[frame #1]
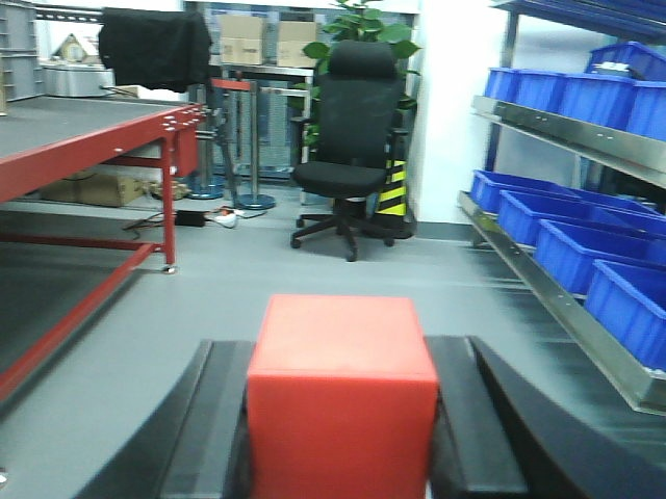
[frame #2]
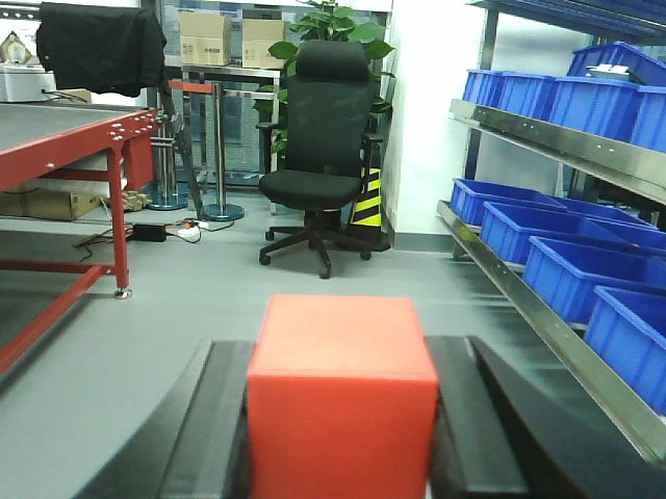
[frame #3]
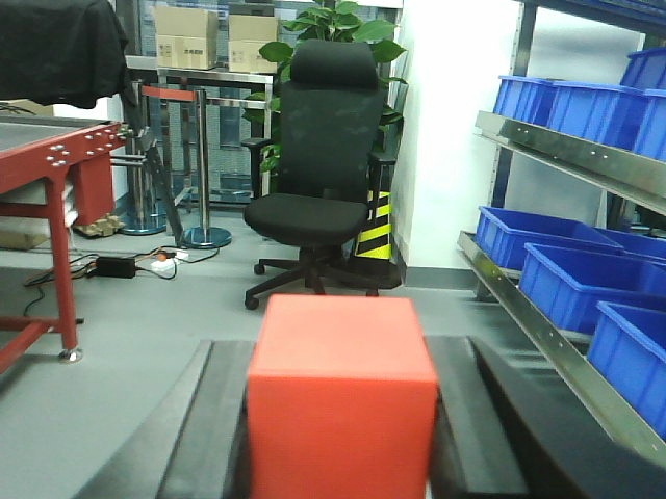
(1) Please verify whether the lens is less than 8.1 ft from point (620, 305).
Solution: yes
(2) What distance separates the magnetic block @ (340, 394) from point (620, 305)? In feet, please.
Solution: 4.8 ft
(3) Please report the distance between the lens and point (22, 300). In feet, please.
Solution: 7.2 ft
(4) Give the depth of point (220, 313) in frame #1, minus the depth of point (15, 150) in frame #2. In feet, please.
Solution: 2.5 ft
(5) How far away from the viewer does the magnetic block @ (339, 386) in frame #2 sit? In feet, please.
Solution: 0.3 ft
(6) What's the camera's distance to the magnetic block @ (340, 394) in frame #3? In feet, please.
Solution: 0.3 ft
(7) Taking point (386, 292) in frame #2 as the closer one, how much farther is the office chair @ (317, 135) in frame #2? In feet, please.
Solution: 1.3 ft
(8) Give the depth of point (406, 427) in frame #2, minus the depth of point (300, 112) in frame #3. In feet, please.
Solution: -7.5 ft
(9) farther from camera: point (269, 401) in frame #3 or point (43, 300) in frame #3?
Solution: point (43, 300) in frame #3
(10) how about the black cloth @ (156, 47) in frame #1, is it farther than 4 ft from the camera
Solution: yes
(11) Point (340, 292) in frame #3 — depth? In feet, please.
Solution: 8.1 ft
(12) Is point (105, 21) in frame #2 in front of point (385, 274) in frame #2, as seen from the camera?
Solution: yes
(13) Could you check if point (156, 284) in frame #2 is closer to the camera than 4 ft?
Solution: no
